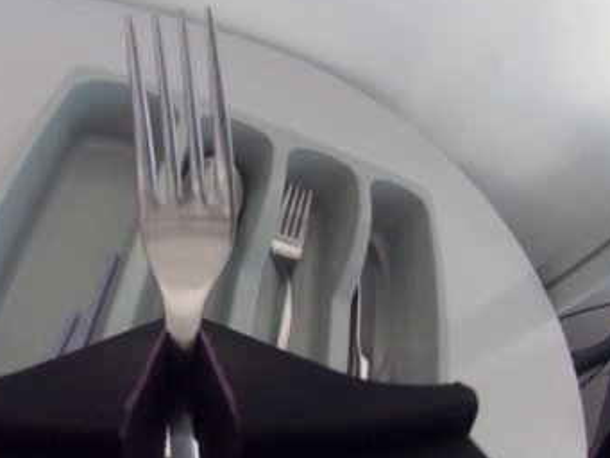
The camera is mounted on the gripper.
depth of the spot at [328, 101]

43.7 centimeters.

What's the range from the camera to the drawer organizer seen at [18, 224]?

Approximately 19.2 centimeters.

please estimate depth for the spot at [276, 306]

Estimated at 26.5 centimeters.

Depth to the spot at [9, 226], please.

It's about 18.0 centimeters away.

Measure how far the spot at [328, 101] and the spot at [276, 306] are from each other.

26.1 centimeters or so.

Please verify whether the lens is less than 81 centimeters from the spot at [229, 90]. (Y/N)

Y

